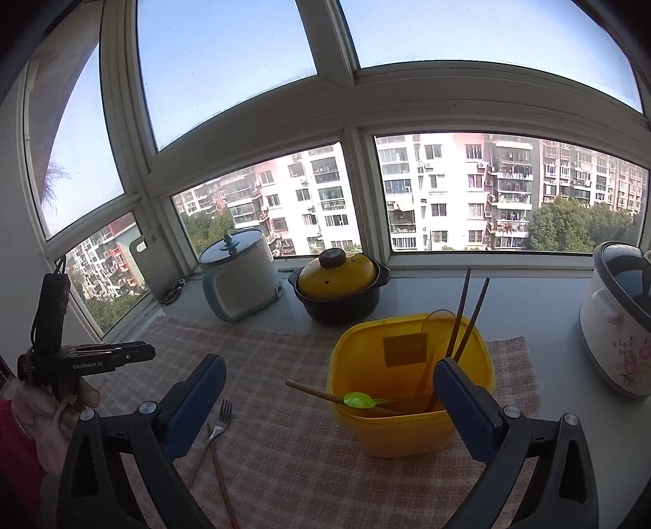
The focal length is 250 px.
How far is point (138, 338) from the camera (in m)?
0.579
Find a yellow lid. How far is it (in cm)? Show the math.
Location: (335, 276)
Endpoints: (297, 284), (372, 262)
Size in pixels = √((372 − 297)² + (284 − 262)²) = 78 px
Real size ≈ 14.5 cm
Distance from the camera = focal length × real size ÷ size in pixels = 250 × 14.5 ÷ 78 = 46.5 cm
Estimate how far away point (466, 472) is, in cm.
19.3
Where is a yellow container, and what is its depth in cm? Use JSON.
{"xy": [358, 368], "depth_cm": 26.5}
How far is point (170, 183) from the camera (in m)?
0.620
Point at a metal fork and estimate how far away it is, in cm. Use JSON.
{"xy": [227, 406], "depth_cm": 35.1}
